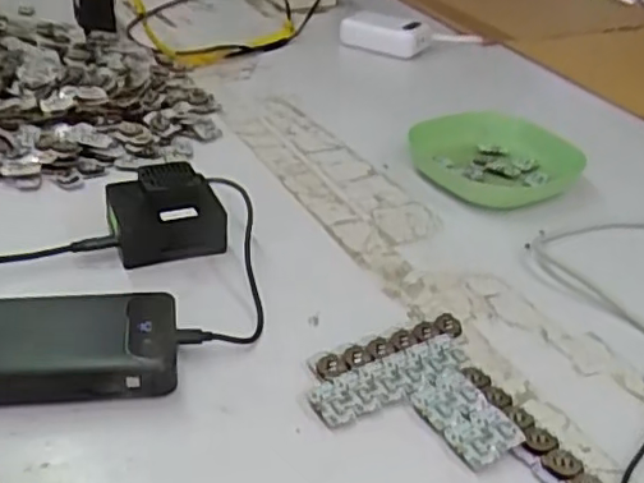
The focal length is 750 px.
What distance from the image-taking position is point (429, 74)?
958mm

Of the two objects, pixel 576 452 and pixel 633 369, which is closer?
pixel 576 452

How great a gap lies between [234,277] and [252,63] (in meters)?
0.472

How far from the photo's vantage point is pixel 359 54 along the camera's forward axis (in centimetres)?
98.8

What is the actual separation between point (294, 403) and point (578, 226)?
1.053 feet

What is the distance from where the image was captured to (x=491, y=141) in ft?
2.421

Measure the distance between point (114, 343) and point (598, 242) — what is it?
40.3 cm

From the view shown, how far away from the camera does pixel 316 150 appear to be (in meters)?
0.737

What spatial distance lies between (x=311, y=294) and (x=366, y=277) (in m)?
0.046

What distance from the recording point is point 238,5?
1142 millimetres

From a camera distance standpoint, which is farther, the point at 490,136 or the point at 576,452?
the point at 490,136

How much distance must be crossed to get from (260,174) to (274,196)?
3.5 cm

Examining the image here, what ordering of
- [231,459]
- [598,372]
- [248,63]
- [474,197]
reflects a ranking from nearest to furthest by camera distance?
[231,459], [598,372], [474,197], [248,63]

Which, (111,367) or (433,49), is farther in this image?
(433,49)

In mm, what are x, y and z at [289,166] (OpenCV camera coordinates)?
(-30, -69, 691)

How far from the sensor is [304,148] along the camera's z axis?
735 mm

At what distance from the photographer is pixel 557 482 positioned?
397 mm

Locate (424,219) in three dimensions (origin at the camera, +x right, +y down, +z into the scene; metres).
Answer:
(0.086, -0.019, 0.628)

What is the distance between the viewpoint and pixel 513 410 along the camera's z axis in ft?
1.428

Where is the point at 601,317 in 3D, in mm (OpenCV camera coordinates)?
(195, 53, 530)

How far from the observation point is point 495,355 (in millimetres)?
488

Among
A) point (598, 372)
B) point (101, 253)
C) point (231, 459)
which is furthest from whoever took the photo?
point (101, 253)

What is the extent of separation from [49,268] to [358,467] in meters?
0.261
